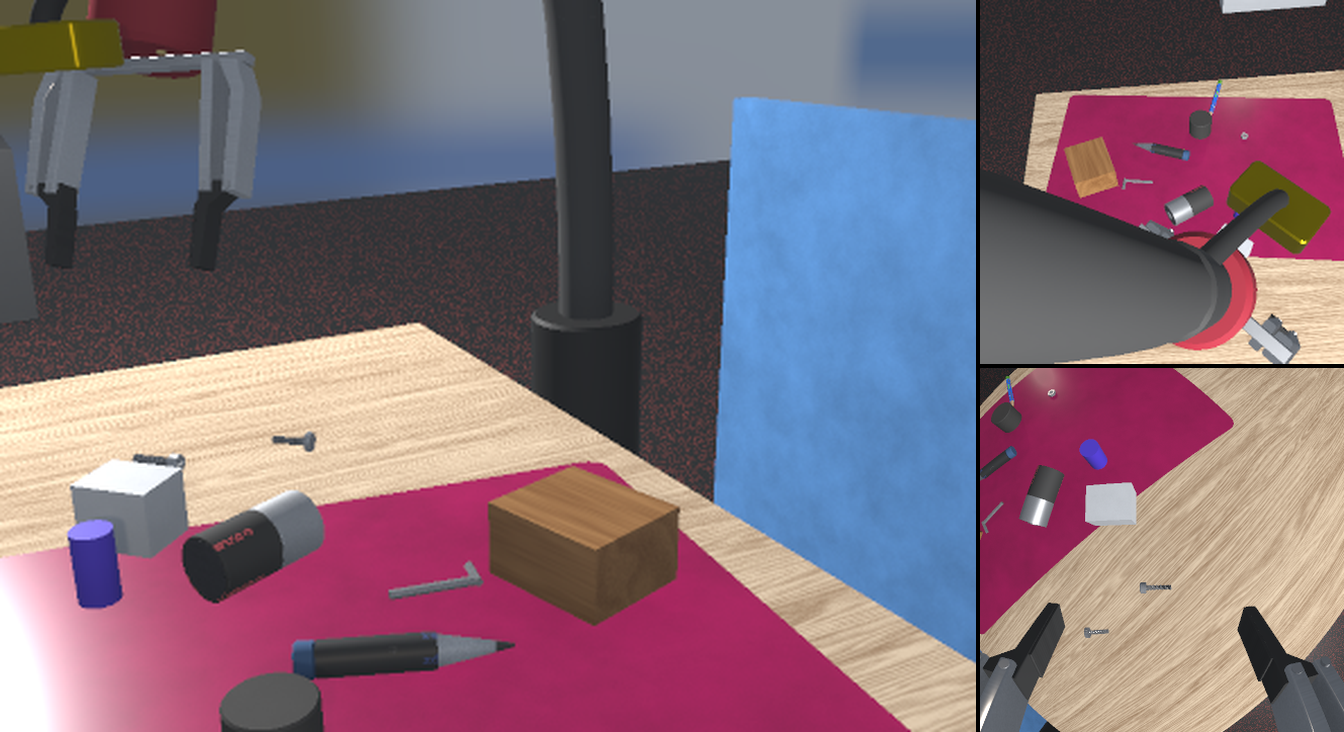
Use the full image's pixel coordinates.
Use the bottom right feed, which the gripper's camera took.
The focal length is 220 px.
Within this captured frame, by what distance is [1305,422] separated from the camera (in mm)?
231

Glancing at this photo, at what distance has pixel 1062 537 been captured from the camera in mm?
230

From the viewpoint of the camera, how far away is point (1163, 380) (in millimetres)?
232

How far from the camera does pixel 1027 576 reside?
230mm

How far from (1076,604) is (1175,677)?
14.0cm

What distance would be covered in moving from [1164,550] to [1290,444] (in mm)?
210

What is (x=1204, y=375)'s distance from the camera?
0.23m

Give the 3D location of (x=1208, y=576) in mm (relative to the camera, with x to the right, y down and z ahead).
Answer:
(49, 28, 229)

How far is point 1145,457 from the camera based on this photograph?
0.756 ft

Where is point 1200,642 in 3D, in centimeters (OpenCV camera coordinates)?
(4.3, 10.0, 22.8)

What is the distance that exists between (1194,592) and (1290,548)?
0.404 feet

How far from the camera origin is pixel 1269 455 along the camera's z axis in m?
0.23

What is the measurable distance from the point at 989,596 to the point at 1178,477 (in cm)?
28.0

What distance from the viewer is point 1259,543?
0.752 feet
